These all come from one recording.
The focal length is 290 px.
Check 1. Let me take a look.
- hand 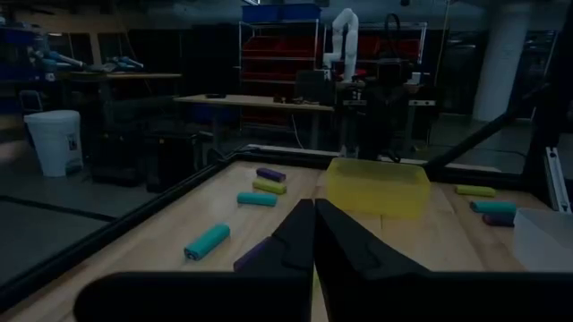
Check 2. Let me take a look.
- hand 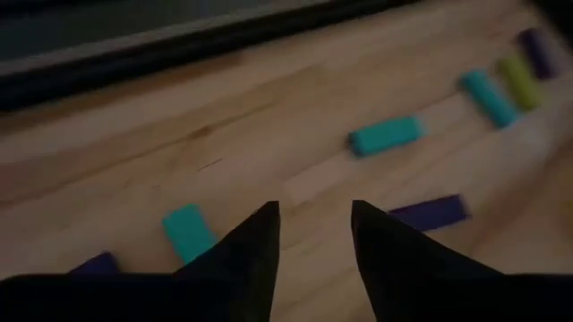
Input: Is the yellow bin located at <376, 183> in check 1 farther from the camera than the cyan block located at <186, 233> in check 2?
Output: Yep
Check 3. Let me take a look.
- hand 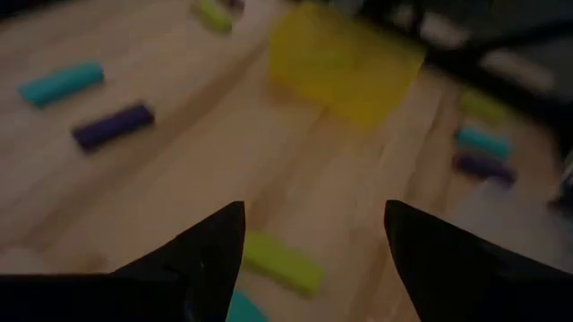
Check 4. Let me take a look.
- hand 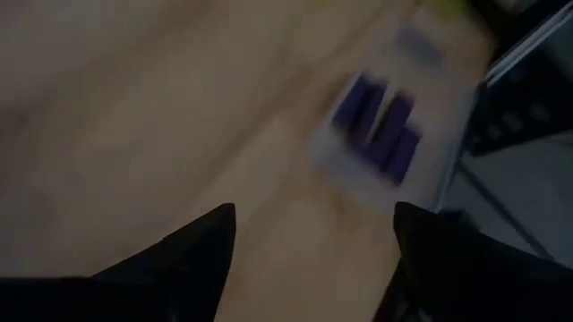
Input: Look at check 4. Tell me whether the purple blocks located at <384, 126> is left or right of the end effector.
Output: right
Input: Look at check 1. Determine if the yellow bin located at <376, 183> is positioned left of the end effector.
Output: Nope
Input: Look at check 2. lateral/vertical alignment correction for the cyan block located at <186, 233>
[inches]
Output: left: 3.1 / down: 2.1
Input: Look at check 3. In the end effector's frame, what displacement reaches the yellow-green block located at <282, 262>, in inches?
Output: left: 0.6 / down: 4.4 / forward: 4.4
